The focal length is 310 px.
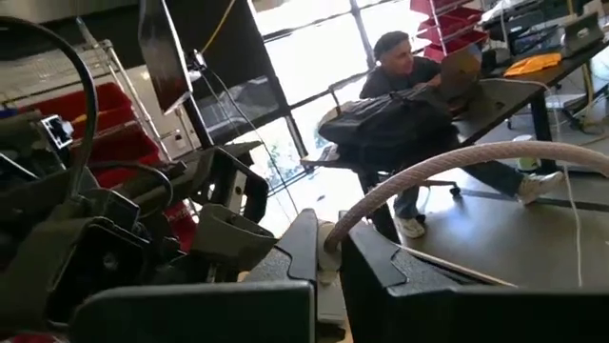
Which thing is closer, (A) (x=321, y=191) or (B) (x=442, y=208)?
(B) (x=442, y=208)

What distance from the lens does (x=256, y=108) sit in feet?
10.72

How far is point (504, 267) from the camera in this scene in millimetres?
1442

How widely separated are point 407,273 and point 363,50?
396.4 cm

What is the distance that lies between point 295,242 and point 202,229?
99mm

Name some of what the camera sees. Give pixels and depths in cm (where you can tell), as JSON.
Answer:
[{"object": "pale cable", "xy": [447, 166]}, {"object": "person", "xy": [409, 67], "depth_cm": 171.4}]

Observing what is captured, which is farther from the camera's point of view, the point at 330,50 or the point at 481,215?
the point at 330,50

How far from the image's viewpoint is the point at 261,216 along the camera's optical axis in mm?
228

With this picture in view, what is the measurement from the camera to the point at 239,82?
317.9 centimetres

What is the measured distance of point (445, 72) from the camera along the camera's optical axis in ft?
4.49

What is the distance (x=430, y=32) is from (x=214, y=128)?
2.64 metres

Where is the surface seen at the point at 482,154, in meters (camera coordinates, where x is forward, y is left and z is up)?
(0.070, -0.041, 0.004)

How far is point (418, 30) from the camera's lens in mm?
3577

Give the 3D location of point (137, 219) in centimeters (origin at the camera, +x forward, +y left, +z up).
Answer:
(17.7, 9.6, -2.7)

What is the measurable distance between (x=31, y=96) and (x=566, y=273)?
3333 mm

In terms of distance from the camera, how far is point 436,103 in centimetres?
102.2

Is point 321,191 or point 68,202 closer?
point 68,202

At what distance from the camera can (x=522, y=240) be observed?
154.4 cm
